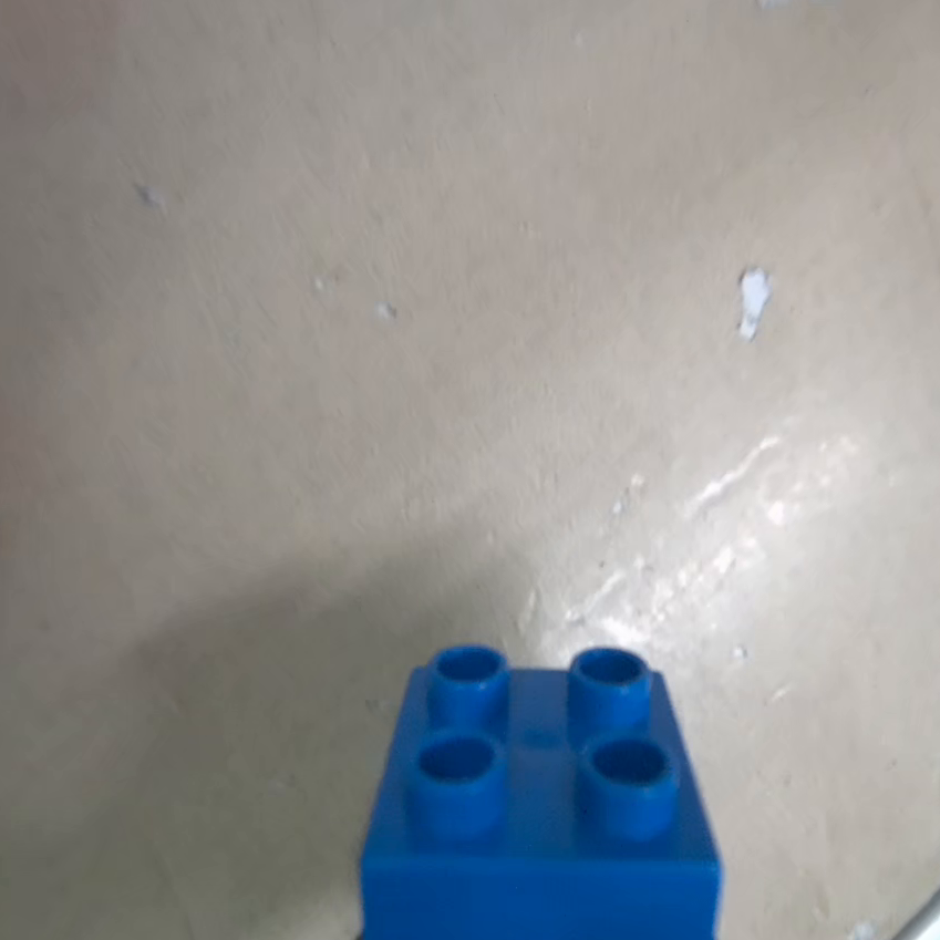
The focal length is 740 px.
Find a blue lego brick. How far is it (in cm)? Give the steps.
Pixel: (537, 846)
Opposite edges: (364, 910), (716, 915)
Apparent size = sqrt((716 - 364)^2 + (915 - 910)^2) = 352 px
Physical size: about 3.1 cm
Depth = focal length * physical size / apparent size = 740 * 3.1 / 352 = 6.5 cm
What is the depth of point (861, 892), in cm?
14.0
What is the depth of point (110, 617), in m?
0.11
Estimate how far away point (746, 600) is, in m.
0.13
